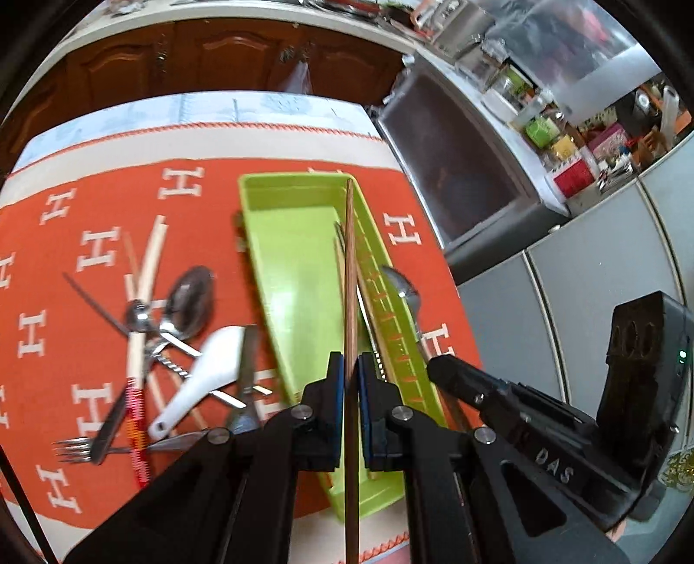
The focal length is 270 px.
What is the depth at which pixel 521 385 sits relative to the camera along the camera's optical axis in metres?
0.143

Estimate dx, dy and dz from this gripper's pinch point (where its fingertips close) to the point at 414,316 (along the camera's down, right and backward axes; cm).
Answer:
(-1.5, 6.1, -9.6)

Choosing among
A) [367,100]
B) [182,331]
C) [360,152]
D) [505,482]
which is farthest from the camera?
[367,100]

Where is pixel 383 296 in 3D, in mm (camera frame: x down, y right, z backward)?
(2, 35, -248)

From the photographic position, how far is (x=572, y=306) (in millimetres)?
407

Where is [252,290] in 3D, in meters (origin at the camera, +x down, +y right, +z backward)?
(-0.003, -0.082, -0.227)

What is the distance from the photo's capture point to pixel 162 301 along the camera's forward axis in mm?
189

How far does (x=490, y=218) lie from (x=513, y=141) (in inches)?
8.89

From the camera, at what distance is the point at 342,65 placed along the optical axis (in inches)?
23.80

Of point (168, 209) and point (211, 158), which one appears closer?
point (168, 209)

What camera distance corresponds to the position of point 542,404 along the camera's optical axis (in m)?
0.126

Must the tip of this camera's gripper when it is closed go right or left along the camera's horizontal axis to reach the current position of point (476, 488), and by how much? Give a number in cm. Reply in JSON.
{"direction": "right", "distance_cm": 3.5}

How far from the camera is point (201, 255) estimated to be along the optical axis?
0.217 meters

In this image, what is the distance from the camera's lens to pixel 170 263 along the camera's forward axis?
0.663 feet

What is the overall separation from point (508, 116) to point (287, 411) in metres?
0.788

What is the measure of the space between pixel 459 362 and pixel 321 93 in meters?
0.902

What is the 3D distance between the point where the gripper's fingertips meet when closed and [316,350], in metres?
0.104

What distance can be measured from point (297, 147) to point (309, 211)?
0.369 feet

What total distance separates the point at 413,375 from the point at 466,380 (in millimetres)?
99

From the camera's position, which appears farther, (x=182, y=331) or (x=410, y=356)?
(x=410, y=356)

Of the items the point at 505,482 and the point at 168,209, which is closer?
the point at 505,482

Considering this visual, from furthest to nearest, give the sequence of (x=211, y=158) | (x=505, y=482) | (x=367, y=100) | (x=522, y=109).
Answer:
(x=367, y=100)
(x=522, y=109)
(x=211, y=158)
(x=505, y=482)

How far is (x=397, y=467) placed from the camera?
2.60 inches

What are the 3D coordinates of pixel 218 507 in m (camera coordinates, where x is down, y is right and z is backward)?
(0.052, -0.031, -0.044)

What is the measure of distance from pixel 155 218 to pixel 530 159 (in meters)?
0.765

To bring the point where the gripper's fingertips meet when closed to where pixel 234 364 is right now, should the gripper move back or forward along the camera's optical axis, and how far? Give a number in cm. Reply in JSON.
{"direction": "forward", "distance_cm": 5.2}

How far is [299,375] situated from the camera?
0.216 m
